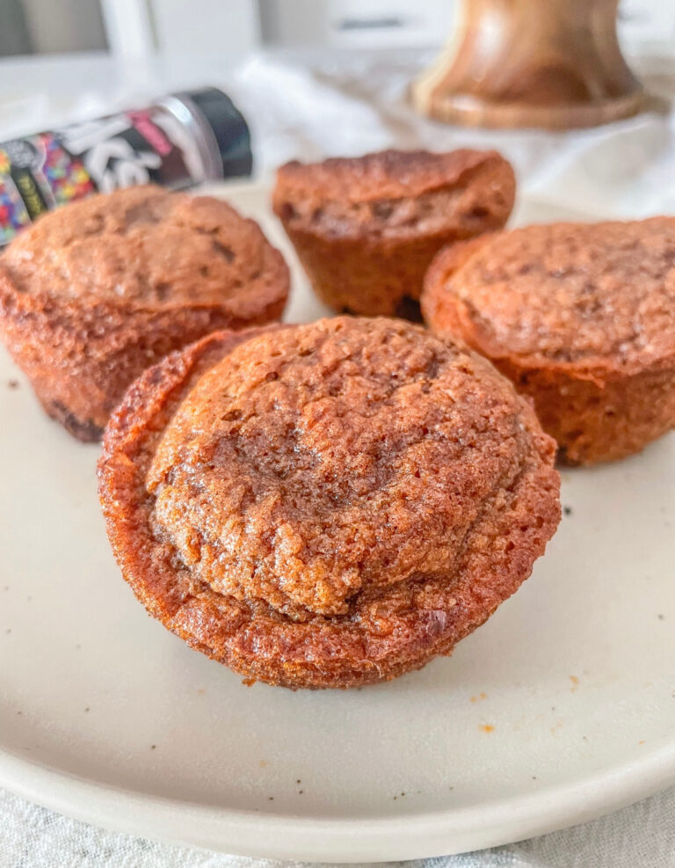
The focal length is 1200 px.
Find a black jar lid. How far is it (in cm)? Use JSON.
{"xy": [225, 129], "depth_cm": 51.7}
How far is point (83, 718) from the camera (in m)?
0.323
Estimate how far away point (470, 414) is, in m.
0.332
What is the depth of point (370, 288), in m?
0.451
